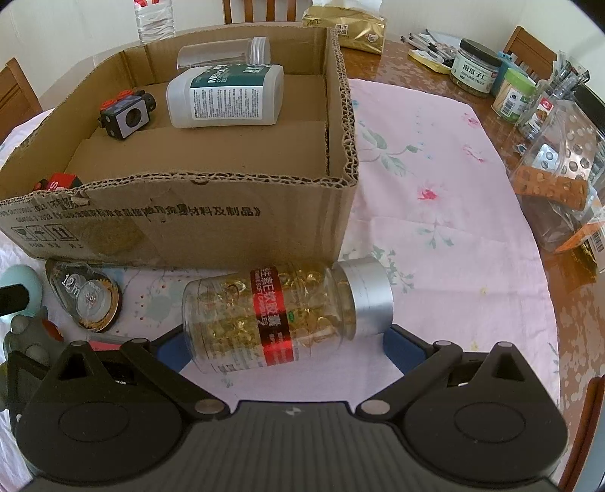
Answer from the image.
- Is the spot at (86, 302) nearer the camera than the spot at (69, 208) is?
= No.
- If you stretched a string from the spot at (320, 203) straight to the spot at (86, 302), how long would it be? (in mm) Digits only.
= 153
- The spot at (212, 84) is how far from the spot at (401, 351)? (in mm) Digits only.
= 199
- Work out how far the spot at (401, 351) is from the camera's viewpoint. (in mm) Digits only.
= 110
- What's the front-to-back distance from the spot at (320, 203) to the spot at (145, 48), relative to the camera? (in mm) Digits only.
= 114
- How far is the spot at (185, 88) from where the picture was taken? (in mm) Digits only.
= 165
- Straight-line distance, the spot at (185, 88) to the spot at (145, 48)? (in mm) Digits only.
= 156
